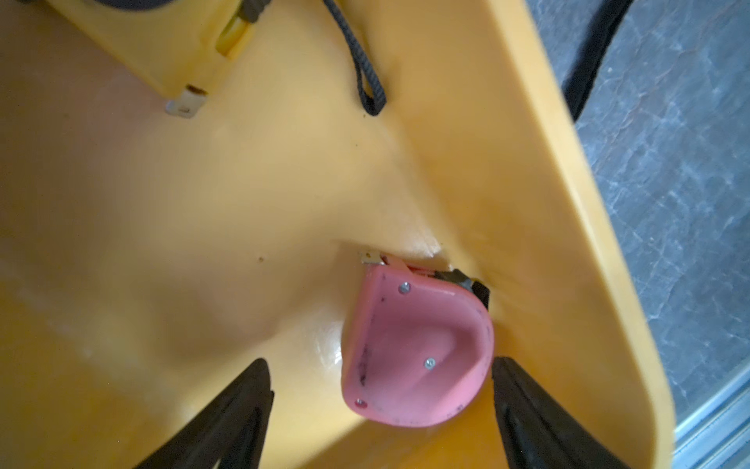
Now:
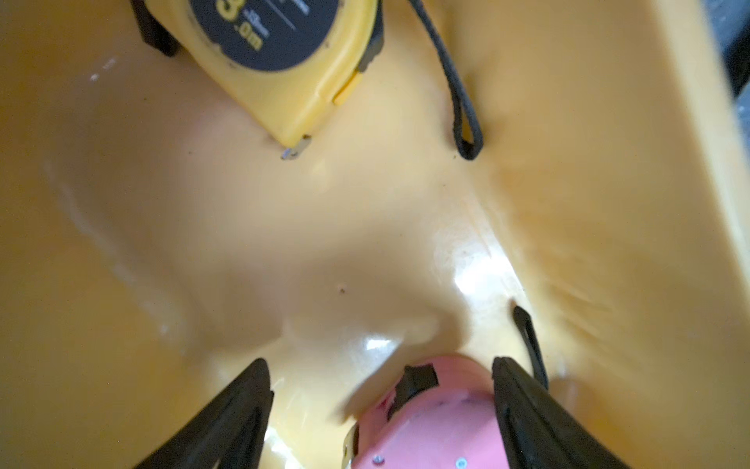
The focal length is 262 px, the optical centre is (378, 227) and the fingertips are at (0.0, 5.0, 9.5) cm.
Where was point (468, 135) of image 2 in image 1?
[368, 89]
